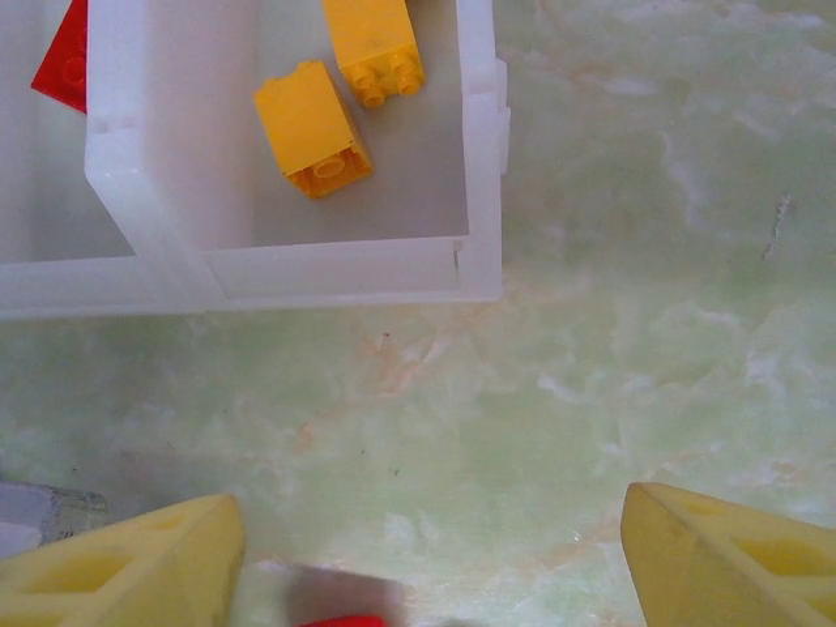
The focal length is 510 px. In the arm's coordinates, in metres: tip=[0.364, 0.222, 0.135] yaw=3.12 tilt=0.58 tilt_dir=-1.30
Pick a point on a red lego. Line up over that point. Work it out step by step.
Red lego: pixel (59, 79)
Going straight down, the gripper lands at: (484, 436)
Error right in the image: about -0.184 m
Error up in the image: about 0.164 m
Image right, in the arm's axes = (cos(yaw), sin(yaw)) = (cos(3.12), sin(3.12)) = (-1.000, 0.022)
Image up, in the arm's axes = (-sin(yaw), cos(yaw)) = (-0.022, -1.000)
Move = error right * image right + error up * image up = -0.184 * (-1.000, 0.022) + 0.164 * (-0.022, -1.000) = (0.180, -0.168) m
Goal = tip + move = (0.364, 0.222) + (0.180, -0.168) = (0.544, 0.054) m
Distance to move = sqrt(0.180^2 + (-0.168)^2) = 0.246 m
Lined up before the move (within 0.02 m)? 0.246 >= 0.02, so no
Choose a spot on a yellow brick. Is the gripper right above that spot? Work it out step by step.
Yellow brick: pixel (375, 48)
Going straight down, the gripper lands at: (484, 436)
Error right in the image: about -0.032 m
Error up in the image: about 0.151 m
Image right, in the arm's axes = (cos(yaw), sin(yaw)) = (cos(3.12), sin(3.12)) = (-1.000, 0.022)
Image up, in the arm's axes = (-sin(yaw), cos(yaw)) = (-0.022, -1.000)
Move = error right * image right + error up * image up = -0.032 * (-1.000, 0.022) + 0.151 * (-0.022, -1.000) = (0.029, -0.152) m
Goal = tip + move = (0.364, 0.222) + (0.029, -0.152) = (0.393, 0.070) m
Distance to move = sqrt(0.029^2 + (-0.152)^2) = 0.155 m
Lined up (within 0.02 m)? 0.155 >= 0.02, so no
